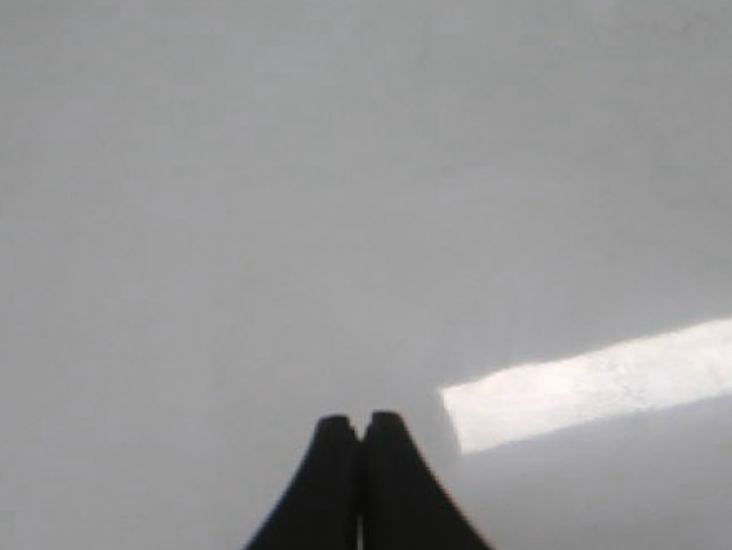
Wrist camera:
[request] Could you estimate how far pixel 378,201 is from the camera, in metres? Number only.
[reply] 0.286
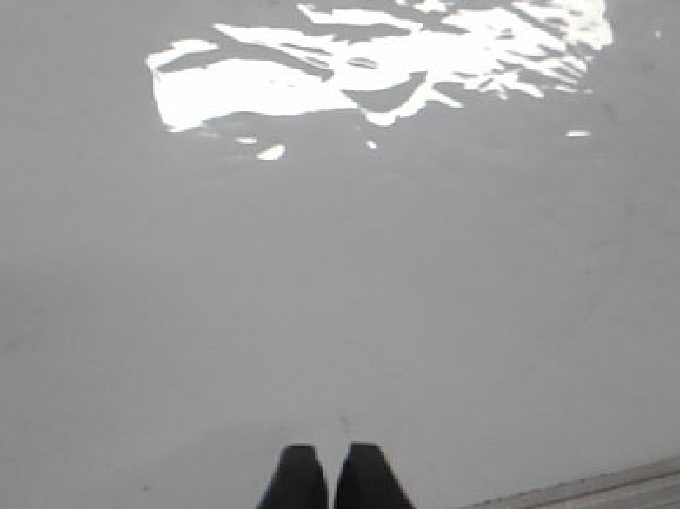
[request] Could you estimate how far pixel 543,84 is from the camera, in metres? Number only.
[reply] 0.202
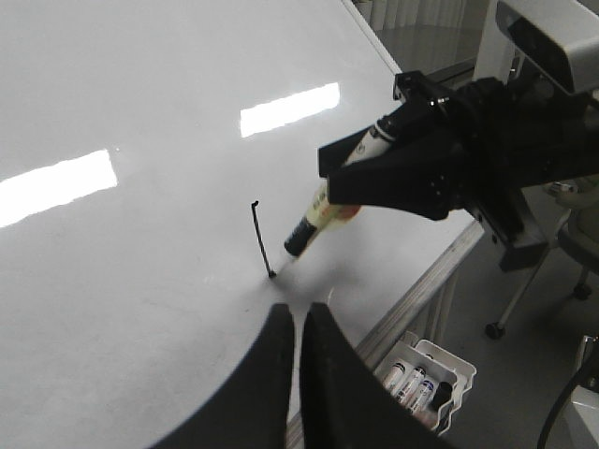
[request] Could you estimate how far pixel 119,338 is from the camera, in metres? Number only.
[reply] 0.251
